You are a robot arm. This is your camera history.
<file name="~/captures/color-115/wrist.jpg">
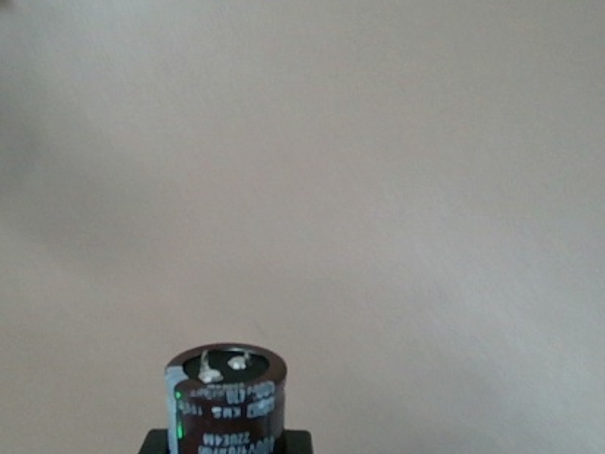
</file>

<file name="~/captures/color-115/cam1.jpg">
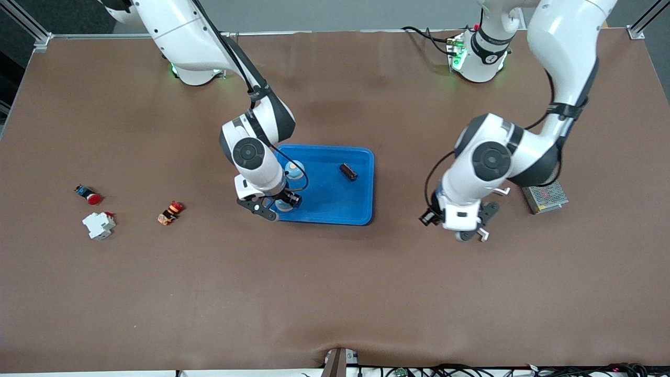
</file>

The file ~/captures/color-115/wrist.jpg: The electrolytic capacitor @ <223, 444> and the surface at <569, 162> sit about 250 mm from each other.
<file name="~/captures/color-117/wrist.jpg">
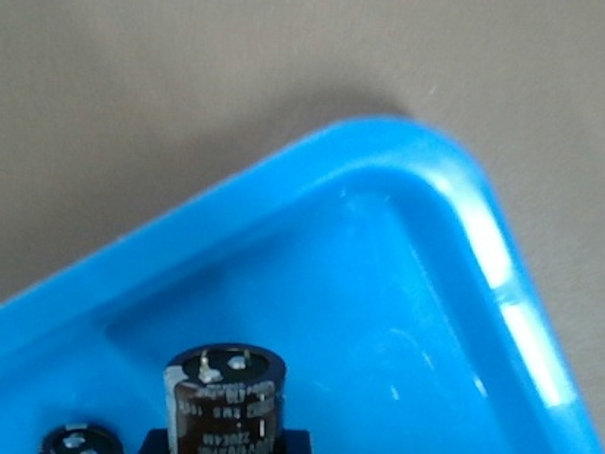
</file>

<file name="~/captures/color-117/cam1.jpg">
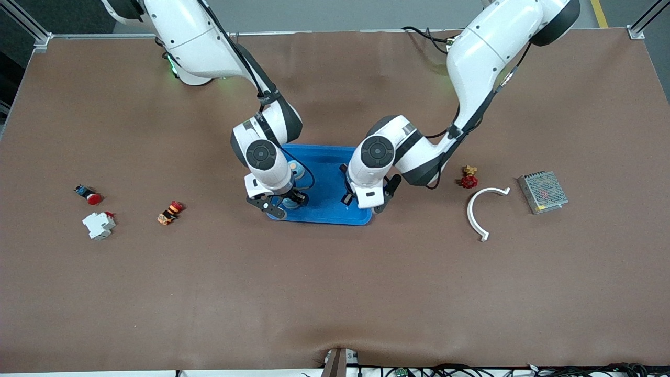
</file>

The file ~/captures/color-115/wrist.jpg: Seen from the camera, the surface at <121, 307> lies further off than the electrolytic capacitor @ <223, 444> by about 164 mm.
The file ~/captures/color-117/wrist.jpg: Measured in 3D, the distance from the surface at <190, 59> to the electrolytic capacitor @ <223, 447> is 116 mm.
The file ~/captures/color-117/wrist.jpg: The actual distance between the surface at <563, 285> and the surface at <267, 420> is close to 119 mm.
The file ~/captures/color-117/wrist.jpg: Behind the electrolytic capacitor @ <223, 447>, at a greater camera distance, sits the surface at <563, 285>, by 67 mm.
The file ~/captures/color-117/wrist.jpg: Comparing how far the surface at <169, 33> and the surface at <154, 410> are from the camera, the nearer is the surface at <169, 33>.
